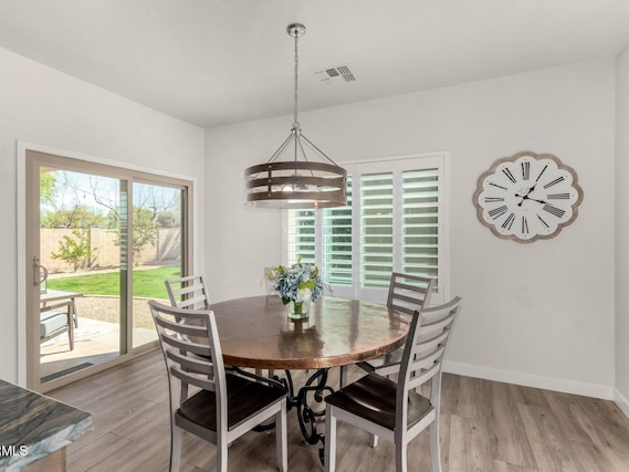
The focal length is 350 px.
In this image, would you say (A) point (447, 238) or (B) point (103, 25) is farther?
(A) point (447, 238)

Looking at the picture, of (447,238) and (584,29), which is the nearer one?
(584,29)

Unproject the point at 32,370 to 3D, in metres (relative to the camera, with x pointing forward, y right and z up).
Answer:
(2.78, -2.30, -1.10)

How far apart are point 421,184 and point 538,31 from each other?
1441 mm

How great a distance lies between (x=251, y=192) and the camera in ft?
6.90

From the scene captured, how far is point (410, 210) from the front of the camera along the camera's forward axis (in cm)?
352

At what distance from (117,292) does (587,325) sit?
431 cm

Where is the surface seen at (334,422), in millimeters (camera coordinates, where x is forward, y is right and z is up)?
(1836, 102, -974)

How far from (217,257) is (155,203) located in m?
1.03

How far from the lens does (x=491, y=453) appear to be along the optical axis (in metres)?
2.16

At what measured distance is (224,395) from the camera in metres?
1.58

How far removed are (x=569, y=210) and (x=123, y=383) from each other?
4.12 m

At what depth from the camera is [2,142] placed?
102 inches

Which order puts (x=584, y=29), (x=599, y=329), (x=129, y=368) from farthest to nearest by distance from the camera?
(x=129, y=368)
(x=599, y=329)
(x=584, y=29)

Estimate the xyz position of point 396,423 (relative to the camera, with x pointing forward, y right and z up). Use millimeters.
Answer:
(1612, 370, -855)

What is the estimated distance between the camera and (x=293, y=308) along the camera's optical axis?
2.33 metres

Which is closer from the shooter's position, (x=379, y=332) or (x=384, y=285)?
(x=379, y=332)

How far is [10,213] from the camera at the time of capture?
8.63 ft

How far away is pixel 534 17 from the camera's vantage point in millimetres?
2321

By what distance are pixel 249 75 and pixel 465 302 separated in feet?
9.38

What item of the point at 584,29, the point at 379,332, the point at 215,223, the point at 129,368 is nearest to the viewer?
the point at 379,332

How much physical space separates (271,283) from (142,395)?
4.95 ft

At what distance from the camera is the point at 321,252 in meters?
3.92
